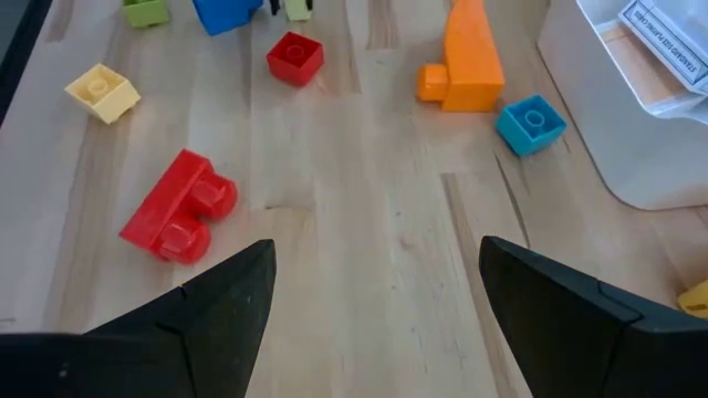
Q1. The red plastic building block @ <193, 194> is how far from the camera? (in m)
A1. roughly 0.215 meters

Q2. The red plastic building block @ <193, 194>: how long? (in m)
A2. roughly 0.057 meters

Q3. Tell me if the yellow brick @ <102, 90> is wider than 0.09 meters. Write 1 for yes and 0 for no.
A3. 0

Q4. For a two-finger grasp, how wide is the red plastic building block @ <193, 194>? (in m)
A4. roughly 0.040 meters

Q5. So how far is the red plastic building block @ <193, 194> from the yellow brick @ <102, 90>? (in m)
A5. roughly 0.121 meters

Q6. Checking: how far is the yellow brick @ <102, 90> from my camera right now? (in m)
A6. roughly 0.257 meters

